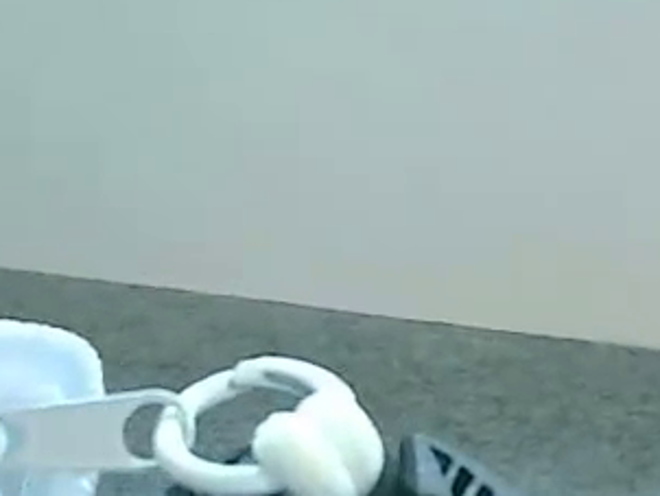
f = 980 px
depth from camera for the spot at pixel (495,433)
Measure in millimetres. 419 mm, roughly.
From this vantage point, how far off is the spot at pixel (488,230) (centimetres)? 48.5 cm, roughly.
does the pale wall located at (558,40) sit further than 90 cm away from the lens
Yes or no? No
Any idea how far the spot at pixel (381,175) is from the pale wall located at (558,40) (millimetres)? Around 104 mm, point to point.
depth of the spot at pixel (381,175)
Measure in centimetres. Approximately 47.8 cm.
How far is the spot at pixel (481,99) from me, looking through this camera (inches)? It's about 18.0 in away.
